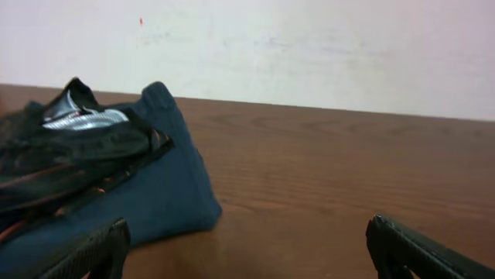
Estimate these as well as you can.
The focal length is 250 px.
Is the navy cloth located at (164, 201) less than 8 centimeters from where the fingers end? no
